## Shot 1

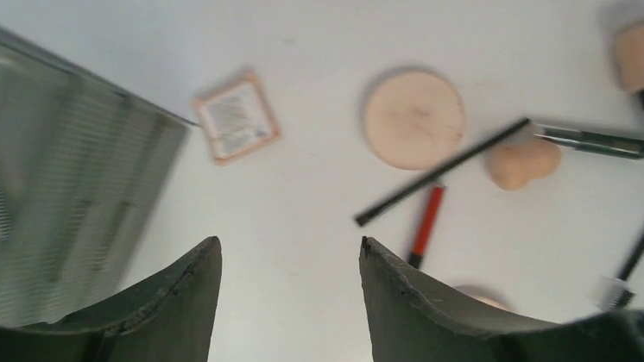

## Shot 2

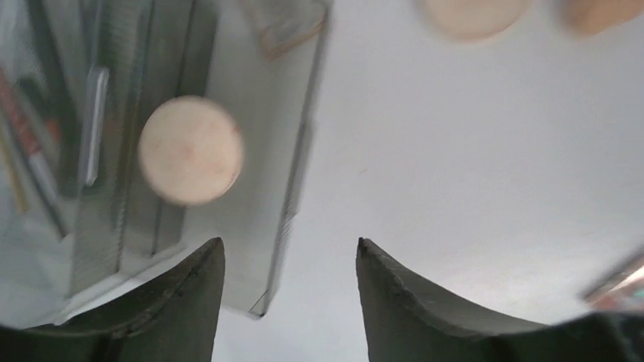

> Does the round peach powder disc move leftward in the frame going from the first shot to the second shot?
yes
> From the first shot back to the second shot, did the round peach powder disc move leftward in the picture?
yes
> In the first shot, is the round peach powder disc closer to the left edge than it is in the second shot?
no
